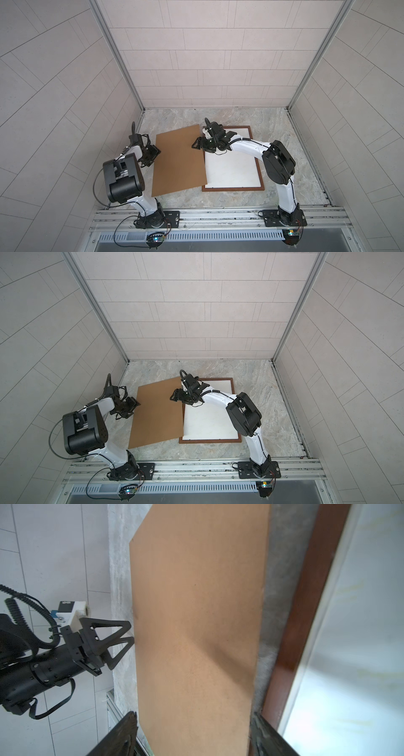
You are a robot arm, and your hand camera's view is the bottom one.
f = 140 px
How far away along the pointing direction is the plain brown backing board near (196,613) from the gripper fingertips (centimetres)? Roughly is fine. 8 centimeters
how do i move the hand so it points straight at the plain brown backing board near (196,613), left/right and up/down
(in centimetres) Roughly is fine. right by 0 centimeters, up by 4 centimeters
